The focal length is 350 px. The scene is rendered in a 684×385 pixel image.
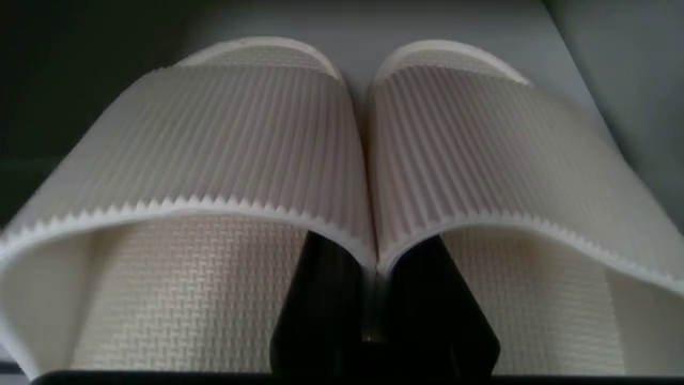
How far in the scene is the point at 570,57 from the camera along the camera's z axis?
0.777ft

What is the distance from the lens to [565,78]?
225 millimetres

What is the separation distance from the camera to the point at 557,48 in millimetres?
238

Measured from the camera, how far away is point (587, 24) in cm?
21.2
